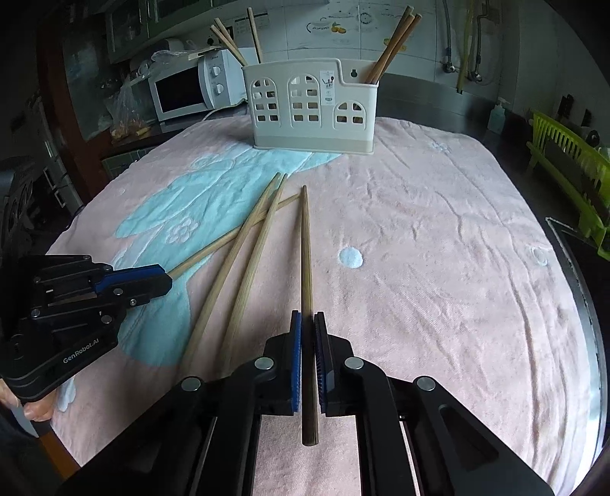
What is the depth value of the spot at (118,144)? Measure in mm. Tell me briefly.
About 766 millimetres.

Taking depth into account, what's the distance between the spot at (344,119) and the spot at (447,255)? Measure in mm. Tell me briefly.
About 227 millimetres, straight-line.

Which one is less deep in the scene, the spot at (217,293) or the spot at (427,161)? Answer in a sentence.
The spot at (217,293) is closer.

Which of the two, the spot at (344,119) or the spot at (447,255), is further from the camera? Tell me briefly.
The spot at (344,119), I'd say.

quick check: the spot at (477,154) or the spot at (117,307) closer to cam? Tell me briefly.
Going with the spot at (117,307).

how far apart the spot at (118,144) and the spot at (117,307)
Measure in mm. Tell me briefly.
Straight line: 1180 millimetres.

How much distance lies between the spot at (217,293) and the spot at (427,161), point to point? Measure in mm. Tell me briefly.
Roughly 335 millimetres.

